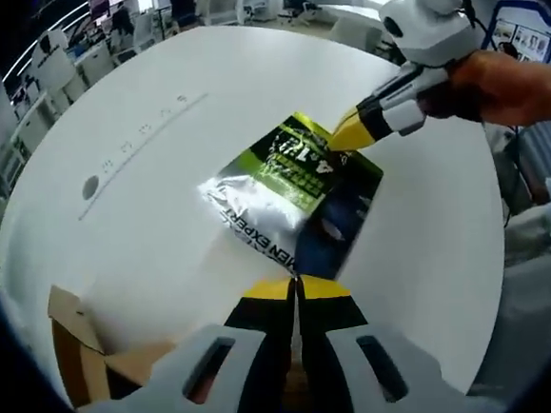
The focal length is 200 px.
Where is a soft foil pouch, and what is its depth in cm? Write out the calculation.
Location: (295, 198)
Edges: (240, 154), (356, 235)
Size in pixels = √((356 − 240)² + (235 − 154)²) = 141 px
Actual size ≈ 11.7 cm
Distance = focal length × actual size ÷ size in pixels = 200 × 11.7 ÷ 141 = 16.6 cm
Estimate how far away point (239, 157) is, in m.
0.161
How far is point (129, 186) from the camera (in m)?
0.189
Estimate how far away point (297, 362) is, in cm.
11.6
